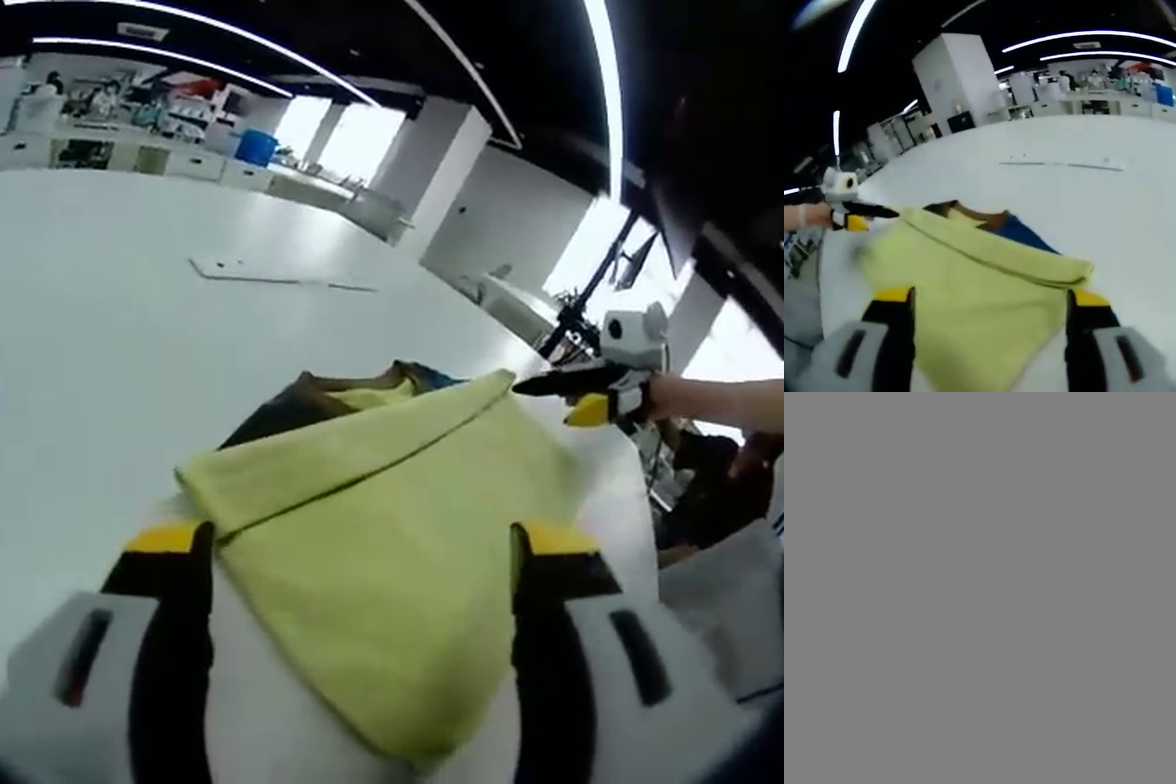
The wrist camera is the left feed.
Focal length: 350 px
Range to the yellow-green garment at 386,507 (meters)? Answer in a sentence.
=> The estimated depth of the yellow-green garment at 386,507 from the camera is 0.184 m.
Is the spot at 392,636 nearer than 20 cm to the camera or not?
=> yes
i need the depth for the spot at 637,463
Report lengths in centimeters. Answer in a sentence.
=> The spot at 637,463 appears at a camera distance of 59.1 cm.
